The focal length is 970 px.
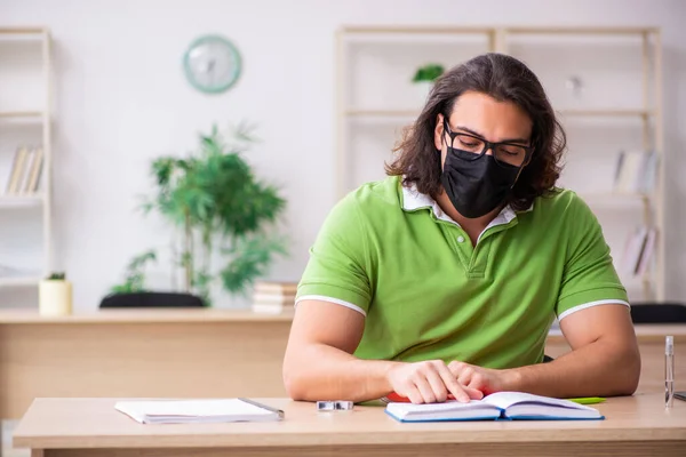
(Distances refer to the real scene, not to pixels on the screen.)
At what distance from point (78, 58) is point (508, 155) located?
399 centimetres

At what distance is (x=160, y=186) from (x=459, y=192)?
363 centimetres

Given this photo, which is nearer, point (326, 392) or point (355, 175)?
point (326, 392)

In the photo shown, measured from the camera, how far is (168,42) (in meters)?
5.37

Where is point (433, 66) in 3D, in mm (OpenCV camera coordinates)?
(488, -868, 5211)

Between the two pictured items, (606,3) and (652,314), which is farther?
(606,3)

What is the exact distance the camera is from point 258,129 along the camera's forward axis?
17.7ft

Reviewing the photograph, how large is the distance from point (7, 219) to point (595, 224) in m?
4.09

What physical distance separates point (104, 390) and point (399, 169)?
5.57ft

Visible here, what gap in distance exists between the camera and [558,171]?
81.2 inches

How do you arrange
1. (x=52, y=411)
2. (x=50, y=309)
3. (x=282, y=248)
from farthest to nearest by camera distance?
(x=282, y=248)
(x=50, y=309)
(x=52, y=411)

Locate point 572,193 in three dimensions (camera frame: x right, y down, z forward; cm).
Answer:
(49, -7, 209)

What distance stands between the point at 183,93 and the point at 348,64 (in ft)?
3.06

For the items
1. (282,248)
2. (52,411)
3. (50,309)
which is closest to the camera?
(52,411)

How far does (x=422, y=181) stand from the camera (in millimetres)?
1964

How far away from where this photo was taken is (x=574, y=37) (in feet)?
18.2

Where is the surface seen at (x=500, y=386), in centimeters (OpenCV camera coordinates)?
(27, 27, 165)

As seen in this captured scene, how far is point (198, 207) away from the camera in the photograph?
15.9ft

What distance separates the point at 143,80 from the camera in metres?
5.36

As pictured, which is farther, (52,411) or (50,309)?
(50,309)

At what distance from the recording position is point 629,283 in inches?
220

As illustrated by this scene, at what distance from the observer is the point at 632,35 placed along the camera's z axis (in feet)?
18.2

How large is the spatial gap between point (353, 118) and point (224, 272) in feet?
3.84
